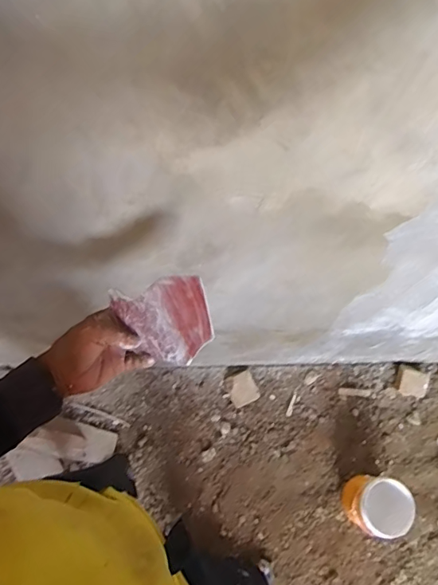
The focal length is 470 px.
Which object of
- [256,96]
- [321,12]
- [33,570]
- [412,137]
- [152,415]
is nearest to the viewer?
[33,570]

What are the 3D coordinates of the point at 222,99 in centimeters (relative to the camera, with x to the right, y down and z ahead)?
(0.3, -16.6, 40.0)

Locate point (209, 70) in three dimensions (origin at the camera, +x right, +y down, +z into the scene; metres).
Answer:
(-0.007, -0.176, 0.370)

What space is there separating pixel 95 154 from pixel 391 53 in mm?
282

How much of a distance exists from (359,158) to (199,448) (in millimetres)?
1144

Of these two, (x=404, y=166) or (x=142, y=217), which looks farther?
(x=142, y=217)

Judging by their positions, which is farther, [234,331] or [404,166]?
[234,331]

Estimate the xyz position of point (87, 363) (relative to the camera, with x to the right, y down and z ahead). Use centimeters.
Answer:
(-15.6, 8.4, 55.4)

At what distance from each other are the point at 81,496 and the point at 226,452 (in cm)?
98.5

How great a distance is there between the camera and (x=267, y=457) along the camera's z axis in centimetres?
144.3

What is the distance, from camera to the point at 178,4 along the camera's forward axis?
0.314 metres

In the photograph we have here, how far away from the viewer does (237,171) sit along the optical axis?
502mm

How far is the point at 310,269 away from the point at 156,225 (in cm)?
28.8

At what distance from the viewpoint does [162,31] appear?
332mm

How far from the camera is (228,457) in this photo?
1.429 m

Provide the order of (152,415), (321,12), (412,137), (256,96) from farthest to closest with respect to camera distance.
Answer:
(152,415), (412,137), (256,96), (321,12)

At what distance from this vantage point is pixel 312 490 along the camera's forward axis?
1.431 metres

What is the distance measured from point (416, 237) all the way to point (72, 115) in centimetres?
49.0

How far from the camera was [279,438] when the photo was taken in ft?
4.816

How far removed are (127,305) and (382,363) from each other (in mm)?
1194

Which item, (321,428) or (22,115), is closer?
(22,115)

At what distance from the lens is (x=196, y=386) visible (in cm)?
148.6

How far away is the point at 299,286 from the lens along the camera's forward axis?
84.1 cm
